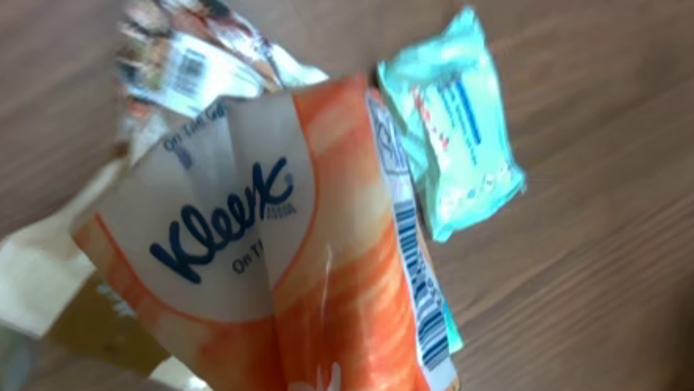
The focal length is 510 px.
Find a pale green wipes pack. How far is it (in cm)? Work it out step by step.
Location: (438, 79)
Opposite edges: (426, 41), (484, 218)
Size in the image = sqrt((484 - 426)^2 + (218 - 41)^2) = 186 px
Real size: about 12.0 cm
Distance from the camera = focal length * real size / size in the image = 510 * 12.0 / 186 = 32.9 cm
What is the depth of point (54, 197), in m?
0.30
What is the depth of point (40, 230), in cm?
27.7
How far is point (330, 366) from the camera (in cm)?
6.4
